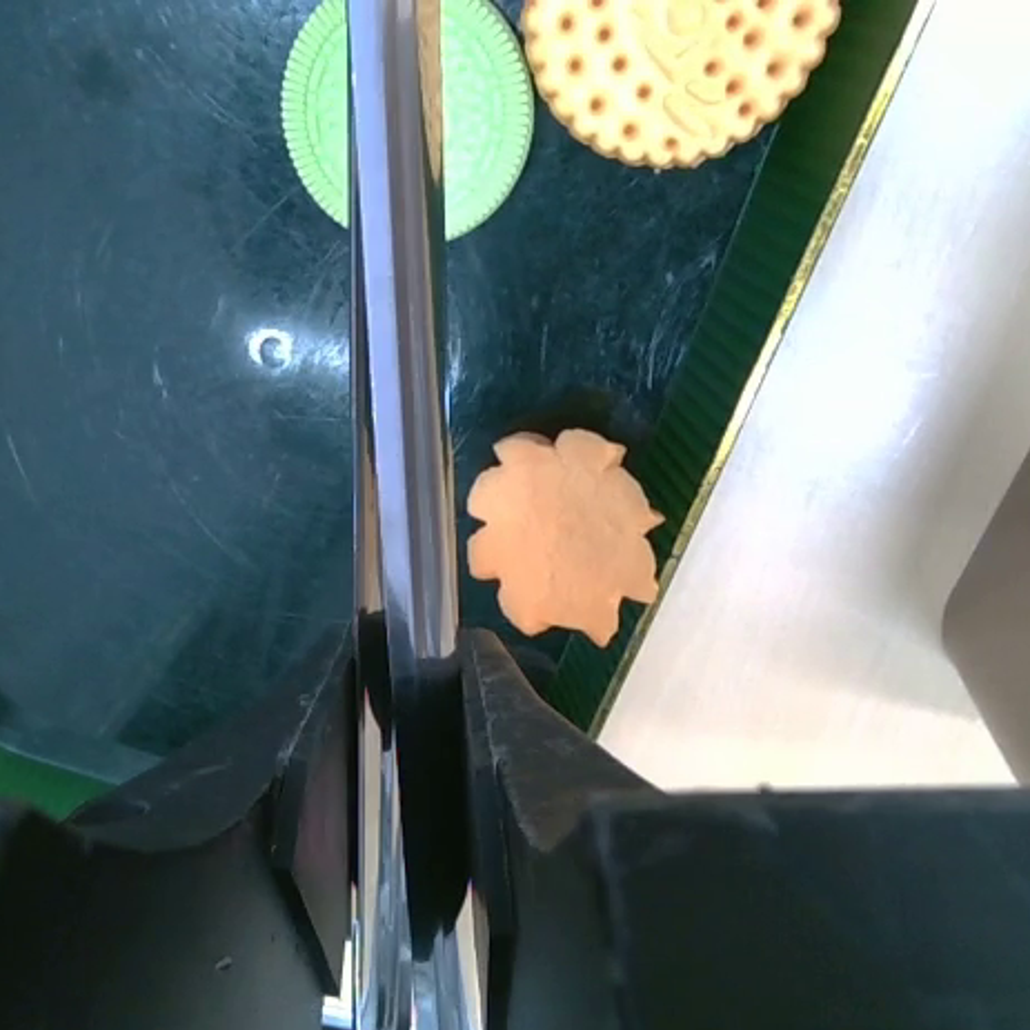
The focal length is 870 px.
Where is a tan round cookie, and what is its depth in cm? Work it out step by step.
Position in the image: (659, 83)
Edges: (537, 83), (804, 83)
Apparent span = 804 - 537 = 267 px
Actual span: about 4.1 cm
Depth = focal length * actual span / apparent span = 870 * 4.1 / 267 = 13.4 cm
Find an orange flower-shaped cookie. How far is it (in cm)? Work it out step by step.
Position in the image: (566, 517)
Edges: (557, 625), (570, 430)
Apparent span = sqrt((570 - 557)^2 + (625 - 430)^2) = 195 px
Actual span: about 3.9 cm
Depth = focal length * actual span / apparent span = 870 * 3.9 / 195 = 17.4 cm
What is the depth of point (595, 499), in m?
0.167
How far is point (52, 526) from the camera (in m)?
0.217
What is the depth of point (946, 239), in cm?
15.4
